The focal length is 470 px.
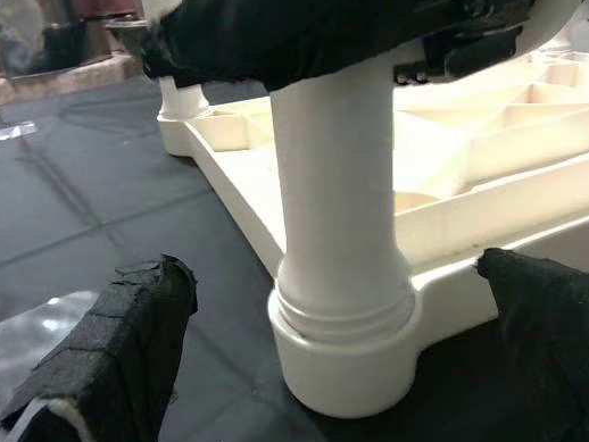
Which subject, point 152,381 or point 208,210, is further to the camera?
point 208,210

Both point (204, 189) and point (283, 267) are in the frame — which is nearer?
point (283, 267)

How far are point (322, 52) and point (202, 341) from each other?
15.6cm

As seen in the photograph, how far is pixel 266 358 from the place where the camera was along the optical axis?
0.197 metres

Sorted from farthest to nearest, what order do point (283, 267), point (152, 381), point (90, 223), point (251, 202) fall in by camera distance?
point (90, 223) → point (251, 202) → point (283, 267) → point (152, 381)

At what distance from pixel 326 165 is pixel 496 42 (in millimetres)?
53

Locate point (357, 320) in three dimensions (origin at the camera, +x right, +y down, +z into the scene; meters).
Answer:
(0.020, 0.032, 0.147)

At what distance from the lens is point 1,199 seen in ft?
1.245

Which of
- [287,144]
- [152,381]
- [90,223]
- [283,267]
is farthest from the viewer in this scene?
[90,223]

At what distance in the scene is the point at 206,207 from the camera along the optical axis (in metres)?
0.335

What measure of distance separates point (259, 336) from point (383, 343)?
7.6 centimetres

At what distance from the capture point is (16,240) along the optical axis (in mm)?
315

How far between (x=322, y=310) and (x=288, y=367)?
0.034 meters

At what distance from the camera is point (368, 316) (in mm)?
148

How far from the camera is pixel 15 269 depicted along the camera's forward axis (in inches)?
11.03

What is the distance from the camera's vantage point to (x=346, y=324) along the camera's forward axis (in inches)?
5.82

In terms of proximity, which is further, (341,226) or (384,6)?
(341,226)

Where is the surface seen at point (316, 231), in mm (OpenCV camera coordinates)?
(7, 3, 140)

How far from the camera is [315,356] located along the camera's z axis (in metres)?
0.153

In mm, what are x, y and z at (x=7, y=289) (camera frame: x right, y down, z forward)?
(-162, 39, 262)

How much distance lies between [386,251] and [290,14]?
3.28 inches

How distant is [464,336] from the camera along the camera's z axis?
19.1 centimetres
